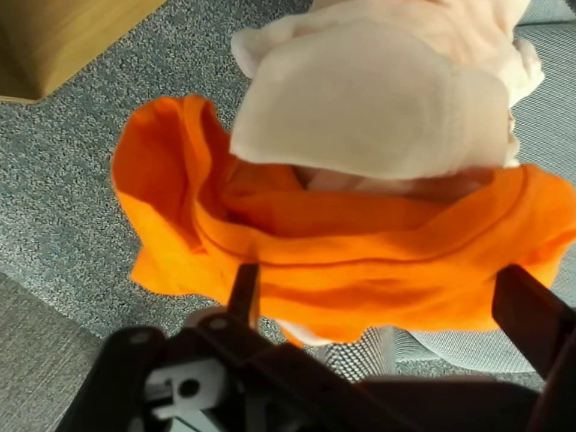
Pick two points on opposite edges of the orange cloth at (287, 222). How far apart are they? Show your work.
Actual size ≈ 16.8 cm
Edges: (114, 187), (553, 277)
Size in the image = √((553 - 114)² + (277 - 187)²) = 448 px
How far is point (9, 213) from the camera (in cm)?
92.6
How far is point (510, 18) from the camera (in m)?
0.17
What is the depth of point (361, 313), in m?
0.16
